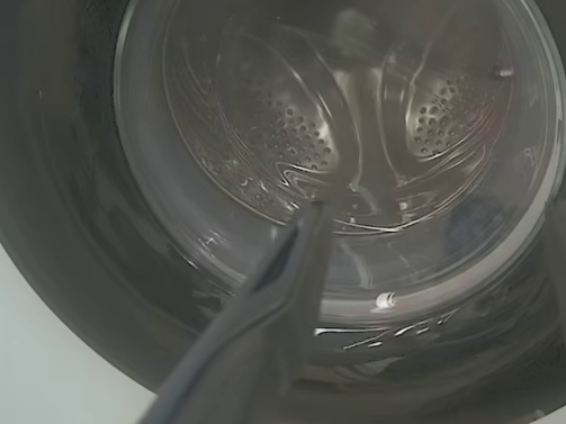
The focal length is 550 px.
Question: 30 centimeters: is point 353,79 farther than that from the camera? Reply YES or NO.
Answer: YES.

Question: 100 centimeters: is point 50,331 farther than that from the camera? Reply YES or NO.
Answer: NO.

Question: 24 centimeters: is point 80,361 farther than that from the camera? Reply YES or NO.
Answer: YES.

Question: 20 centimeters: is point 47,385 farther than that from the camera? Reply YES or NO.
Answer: YES.

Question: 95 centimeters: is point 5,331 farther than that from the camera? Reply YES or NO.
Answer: NO.

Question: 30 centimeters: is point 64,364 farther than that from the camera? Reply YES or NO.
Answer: YES.

